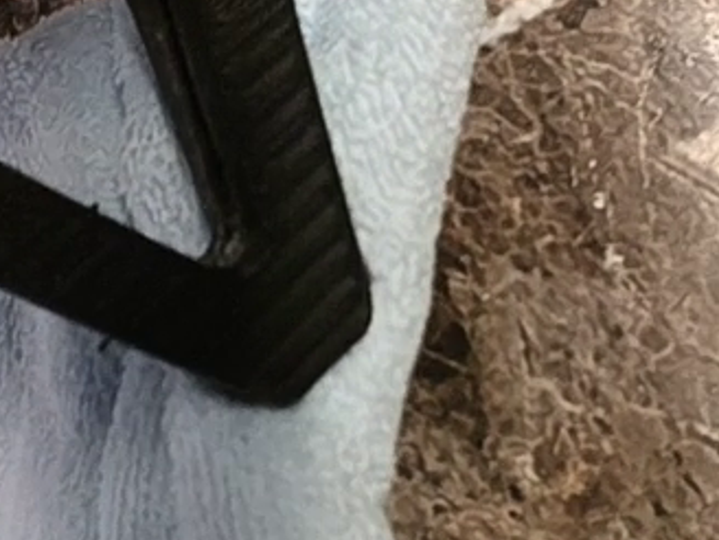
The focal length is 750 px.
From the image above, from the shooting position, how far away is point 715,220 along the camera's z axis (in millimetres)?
107

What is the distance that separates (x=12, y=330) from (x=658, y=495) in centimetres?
10.7

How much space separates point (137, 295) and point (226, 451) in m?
0.030

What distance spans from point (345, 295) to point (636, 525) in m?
0.063

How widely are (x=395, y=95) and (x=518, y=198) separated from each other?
0.113ft

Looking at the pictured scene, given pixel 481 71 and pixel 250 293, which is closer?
pixel 250 293

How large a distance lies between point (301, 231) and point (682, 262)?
2.59 inches

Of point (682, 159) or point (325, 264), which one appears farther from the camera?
point (682, 159)

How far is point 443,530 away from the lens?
0.364ft

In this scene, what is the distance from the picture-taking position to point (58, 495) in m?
0.110

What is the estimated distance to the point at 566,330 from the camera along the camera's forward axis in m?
0.110

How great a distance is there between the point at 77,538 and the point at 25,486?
1.4 cm

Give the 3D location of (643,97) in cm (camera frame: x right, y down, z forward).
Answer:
(4.5, -2.8, 11.2)

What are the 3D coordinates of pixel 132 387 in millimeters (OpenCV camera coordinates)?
(-33, 17, 104)

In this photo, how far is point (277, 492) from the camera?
0.084 m

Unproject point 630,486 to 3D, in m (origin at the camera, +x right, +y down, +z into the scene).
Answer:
(0.041, 0.032, 0.105)

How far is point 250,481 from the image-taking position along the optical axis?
85mm

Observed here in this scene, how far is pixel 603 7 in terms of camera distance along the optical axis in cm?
11.5

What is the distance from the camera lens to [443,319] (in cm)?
11.5

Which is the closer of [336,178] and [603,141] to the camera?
[336,178]

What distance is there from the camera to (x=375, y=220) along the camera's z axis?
88mm
